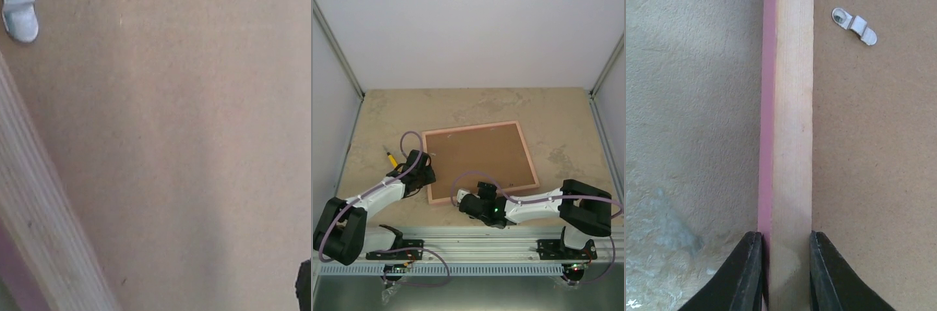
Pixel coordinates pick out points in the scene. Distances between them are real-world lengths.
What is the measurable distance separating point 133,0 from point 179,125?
0.048 metres

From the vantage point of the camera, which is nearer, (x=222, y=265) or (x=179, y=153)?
(x=179, y=153)

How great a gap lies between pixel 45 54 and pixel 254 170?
121 mm

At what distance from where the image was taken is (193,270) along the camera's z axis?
174mm

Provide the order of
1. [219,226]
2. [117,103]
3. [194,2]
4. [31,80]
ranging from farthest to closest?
1. [219,226]
2. [194,2]
3. [117,103]
4. [31,80]

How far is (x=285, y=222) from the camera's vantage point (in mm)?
229

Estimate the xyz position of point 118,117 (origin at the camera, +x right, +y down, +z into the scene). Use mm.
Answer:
(-12, -12, 137)

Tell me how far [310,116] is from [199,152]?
10.0 centimetres

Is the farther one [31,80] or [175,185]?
[175,185]

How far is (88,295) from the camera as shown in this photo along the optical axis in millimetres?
130

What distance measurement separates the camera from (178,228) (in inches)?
6.46

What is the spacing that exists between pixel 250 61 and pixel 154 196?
80 mm

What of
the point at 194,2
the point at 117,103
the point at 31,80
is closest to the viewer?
the point at 31,80

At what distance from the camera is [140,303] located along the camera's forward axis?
0.152 meters

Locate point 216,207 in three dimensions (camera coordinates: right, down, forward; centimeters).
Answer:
(2.5, 2.1, 18.2)

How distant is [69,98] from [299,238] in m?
0.169

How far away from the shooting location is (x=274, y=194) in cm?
21.8

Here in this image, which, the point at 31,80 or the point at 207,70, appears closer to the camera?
the point at 31,80

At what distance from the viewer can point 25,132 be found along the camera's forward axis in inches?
4.32

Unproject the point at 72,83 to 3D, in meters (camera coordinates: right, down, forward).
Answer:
(-0.024, -0.021, 0.122)

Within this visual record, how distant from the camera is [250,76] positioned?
193mm

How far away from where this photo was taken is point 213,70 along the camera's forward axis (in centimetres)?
17.2

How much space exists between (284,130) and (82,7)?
133mm
